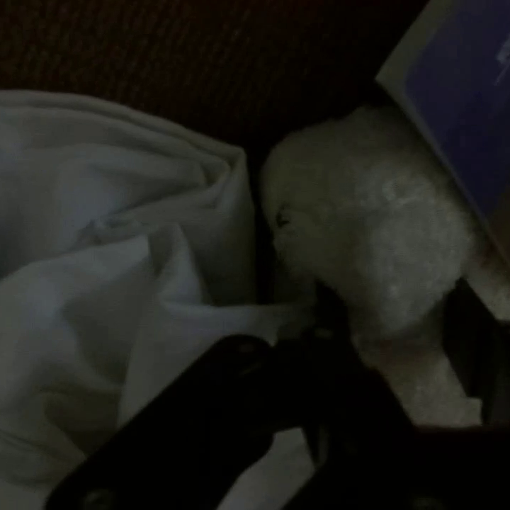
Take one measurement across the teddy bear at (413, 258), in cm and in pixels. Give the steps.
Real size ≈ 4.4 cm
Edge pixels: (346, 306), (473, 217)
Apparent size = sqrt((473 - 346)^2 + (306 - 217)^2) = 155 px
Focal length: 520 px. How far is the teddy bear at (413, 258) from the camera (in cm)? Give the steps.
Distance = focal length * real size / apparent size = 520 * 4.4 / 155 = 14.8 cm
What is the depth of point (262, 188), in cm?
15.3
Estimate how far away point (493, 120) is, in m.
0.142
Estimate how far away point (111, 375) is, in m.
0.152
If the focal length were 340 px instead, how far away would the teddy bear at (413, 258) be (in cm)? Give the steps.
Distance = focal length * real size / apparent size = 340 * 4.4 / 155 = 9.7 cm
